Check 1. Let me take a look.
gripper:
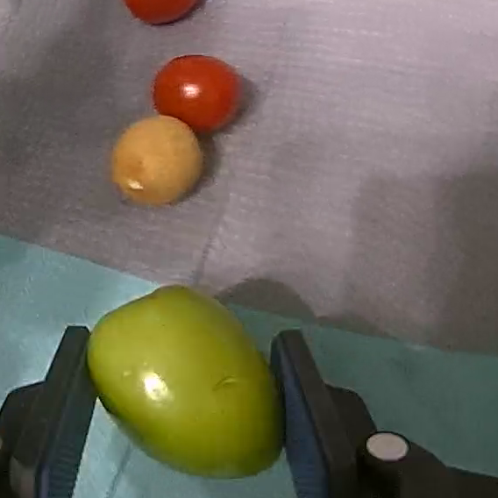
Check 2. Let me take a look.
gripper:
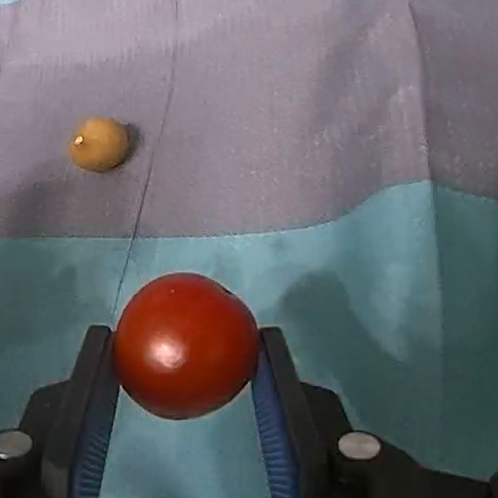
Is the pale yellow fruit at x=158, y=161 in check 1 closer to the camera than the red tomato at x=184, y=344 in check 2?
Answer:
No.
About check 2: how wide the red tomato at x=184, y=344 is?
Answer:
3.1 centimeters.
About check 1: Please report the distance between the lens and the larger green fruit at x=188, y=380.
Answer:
9.3 centimeters.
